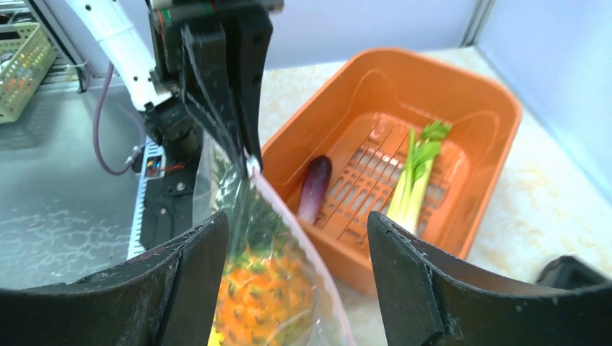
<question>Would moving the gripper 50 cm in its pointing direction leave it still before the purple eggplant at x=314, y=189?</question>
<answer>No</answer>
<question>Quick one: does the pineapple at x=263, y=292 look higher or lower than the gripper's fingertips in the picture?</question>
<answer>In the picture, the pineapple at x=263, y=292 appears lower than the gripper's fingertips.</answer>
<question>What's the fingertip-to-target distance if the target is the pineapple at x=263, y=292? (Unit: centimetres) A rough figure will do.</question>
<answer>Distance from the claw tips to the pineapple at x=263, y=292 is estimated at 14 cm.</answer>
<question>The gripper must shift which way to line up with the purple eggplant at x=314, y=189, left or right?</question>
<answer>To bring the tool in line with the purple eggplant at x=314, y=189, nudge it right.</answer>
